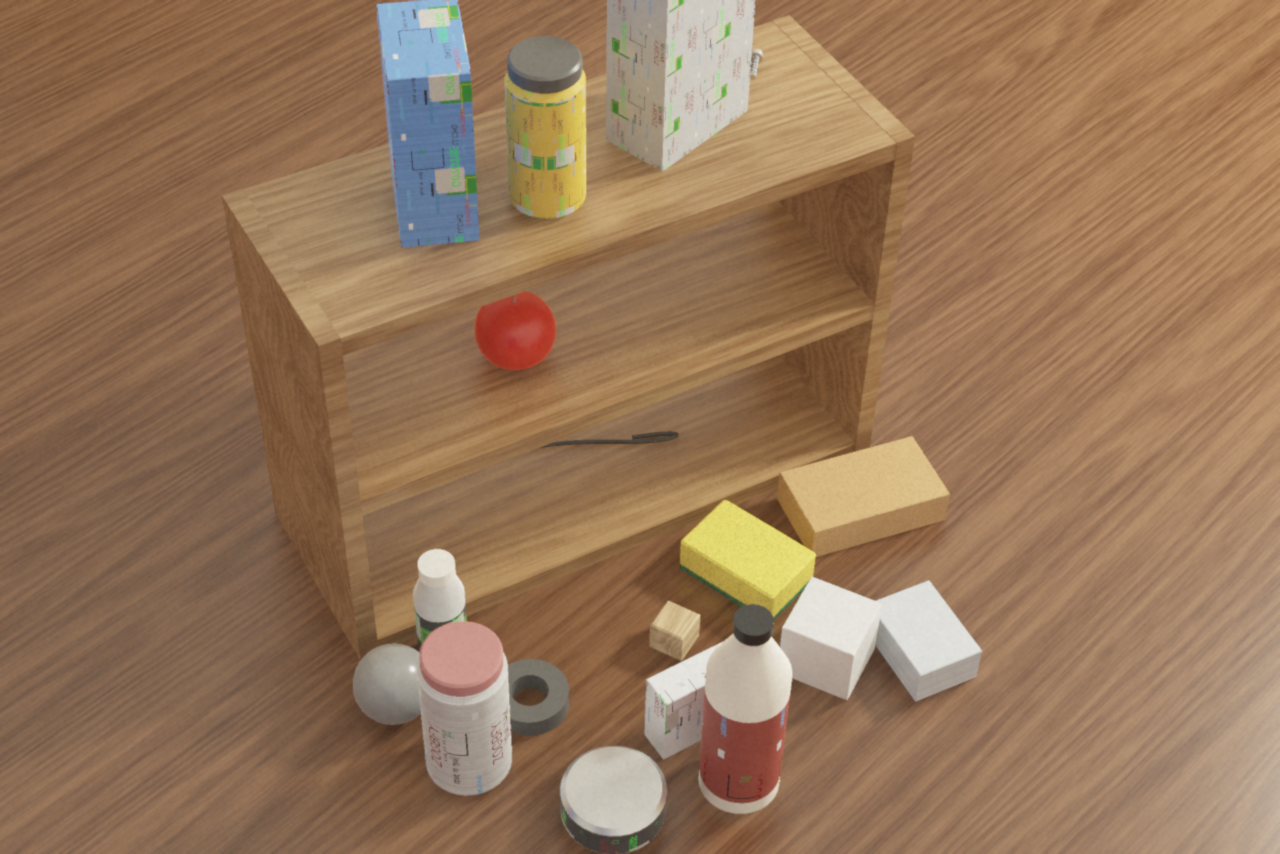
- Estimate the actual length of the jar at (546, 127). [centimetres] A rough figure will do. Don't use digits.
- Fourteen centimetres.
- Would you mind estimating how wide the sponge at (746, 559) is in centimetres? A rough figure will do. Don't use digits.
- Seven centimetres.
- In the real world, how wide is the jar at (546, 127) in centimetres? A rough figure will do. Don't use digits.
- Six centimetres.
- How long is the sponge at (746, 559) from one end to the other in centimetres? A rough figure will do. Don't use digits.
- Eleven centimetres.
